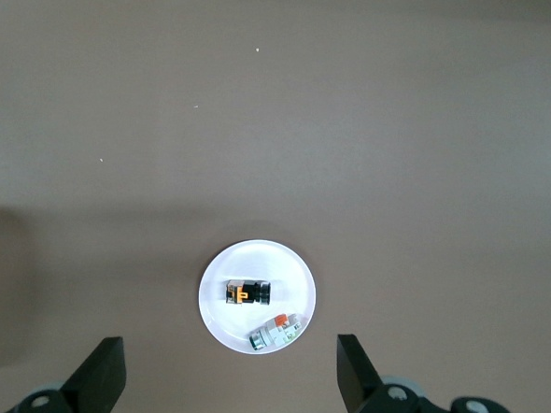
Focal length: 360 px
* **fingertips → the white plate @ column 250, row 260:** 412 millimetres.
